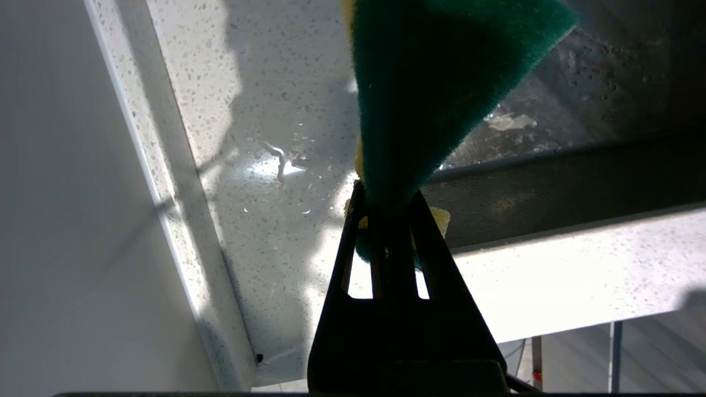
How far into the scene is the point at (308,47), counting from the camera?
Answer:
25.9 cm
the point at (680,248) vs the point at (60,57), which is further away
Answer:
the point at (680,248)
The point at (96,379) nearer to the lens than the point at (574,245)? (Y/N)
Answer:
Y
How far does the camera sit from the point at (90,352)?
Answer:
16.2 cm
Now find how far the point at (132,202) is from the point at (308,47).
Answer:
15.7 cm
What's the distance to the point at (132,202) from the camera position?
Answer:
21.4 cm
